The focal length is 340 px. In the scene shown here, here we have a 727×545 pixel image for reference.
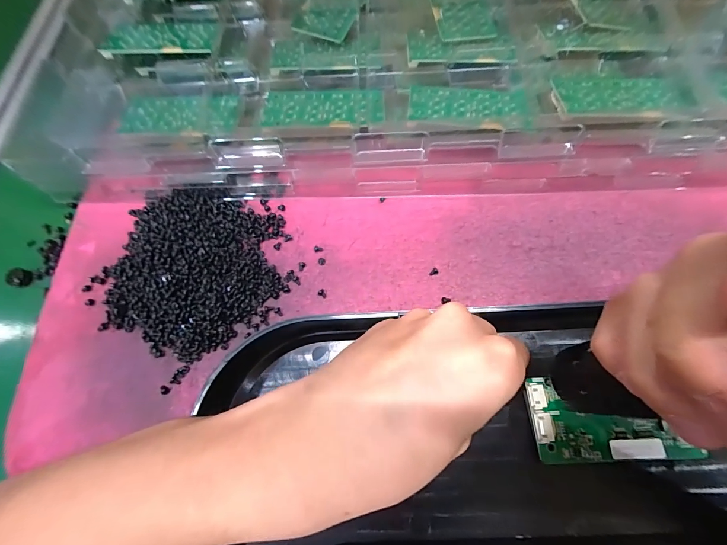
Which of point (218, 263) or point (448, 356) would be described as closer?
point (448, 356)

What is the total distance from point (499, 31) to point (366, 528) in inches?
14.81

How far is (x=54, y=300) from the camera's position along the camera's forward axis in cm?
24.6

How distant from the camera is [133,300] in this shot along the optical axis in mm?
243

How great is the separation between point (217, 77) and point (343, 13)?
4.94 inches

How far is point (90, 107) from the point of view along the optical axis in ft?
0.916

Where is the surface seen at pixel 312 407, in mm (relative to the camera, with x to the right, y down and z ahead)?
(-20, 53, 132)

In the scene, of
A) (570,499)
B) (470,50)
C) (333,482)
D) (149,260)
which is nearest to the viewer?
(333,482)

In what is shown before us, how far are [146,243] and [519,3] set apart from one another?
35.6cm

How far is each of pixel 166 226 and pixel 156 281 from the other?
0.043 metres

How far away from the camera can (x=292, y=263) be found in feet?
0.838

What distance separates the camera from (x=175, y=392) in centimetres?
22.9

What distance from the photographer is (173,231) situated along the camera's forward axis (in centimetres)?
25.1

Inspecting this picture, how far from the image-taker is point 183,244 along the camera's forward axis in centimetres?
24.8

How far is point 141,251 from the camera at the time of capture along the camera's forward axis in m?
0.249

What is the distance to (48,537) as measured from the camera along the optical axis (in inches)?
5.43

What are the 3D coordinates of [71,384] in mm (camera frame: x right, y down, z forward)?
(-198, 76, 230)

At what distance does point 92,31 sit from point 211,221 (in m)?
0.218

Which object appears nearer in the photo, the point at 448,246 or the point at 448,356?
the point at 448,356

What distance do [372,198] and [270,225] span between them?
83mm

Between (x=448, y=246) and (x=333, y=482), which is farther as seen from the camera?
(x=448, y=246)

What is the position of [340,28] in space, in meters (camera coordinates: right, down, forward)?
(-0.020, -0.211, 0.294)

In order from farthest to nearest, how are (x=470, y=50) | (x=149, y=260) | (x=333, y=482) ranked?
1. (x=470, y=50)
2. (x=149, y=260)
3. (x=333, y=482)
